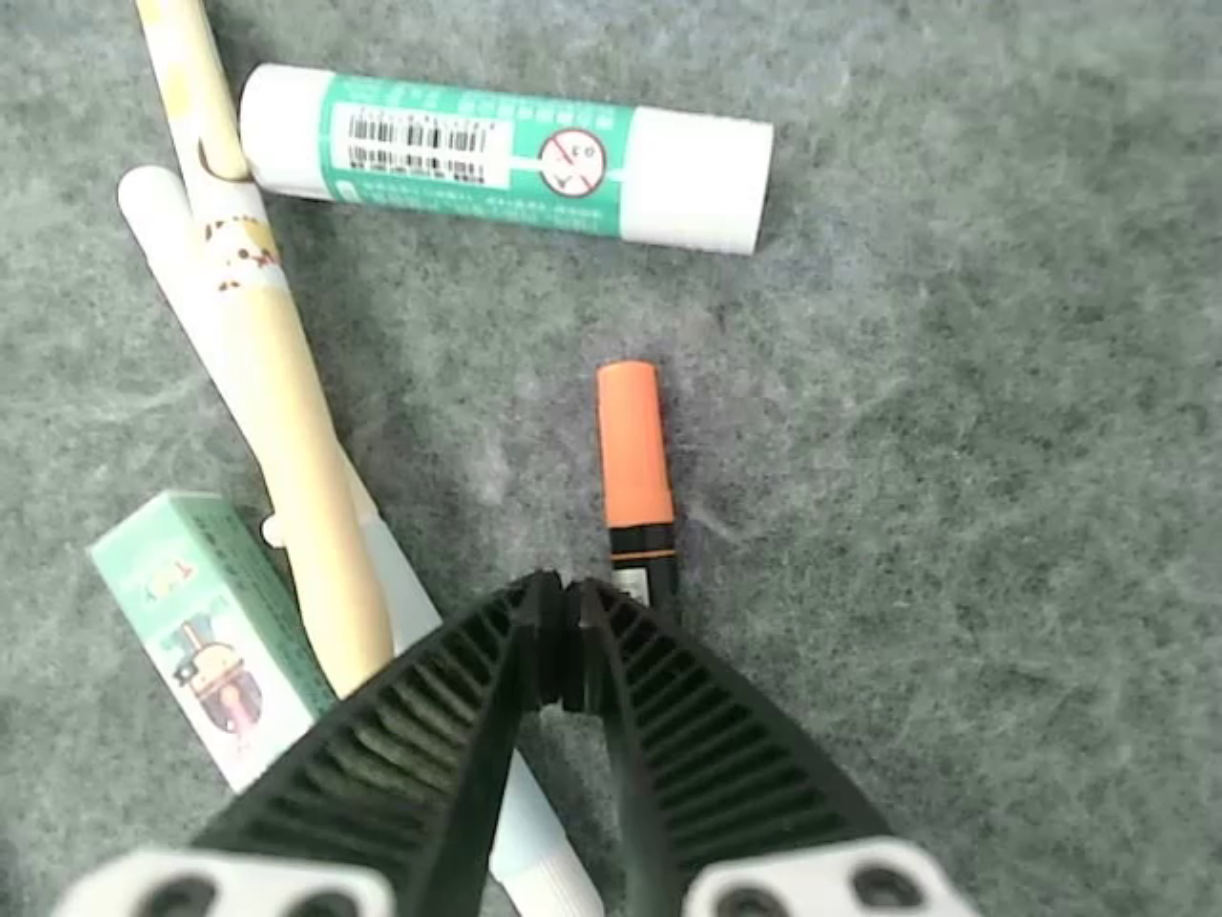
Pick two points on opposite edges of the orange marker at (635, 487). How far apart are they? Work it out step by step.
Actual size ~ 1.0 cm
Edge pixels: (605, 490), (668, 485)
Apparent size = sqrt((668 - 605)**2 + (490 - 485)**2) = 63 px
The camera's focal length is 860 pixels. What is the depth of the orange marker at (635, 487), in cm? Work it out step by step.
Distance = focal length * actual size / apparent size = 860 * 1.0 / 63 = 13.7 cm
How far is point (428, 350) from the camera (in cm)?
14.5
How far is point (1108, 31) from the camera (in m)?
0.142
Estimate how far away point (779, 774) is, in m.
0.091
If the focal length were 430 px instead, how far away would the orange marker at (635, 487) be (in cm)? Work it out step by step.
Distance = focal length * actual size / apparent size = 430 * 1.0 / 63 = 6.8 cm
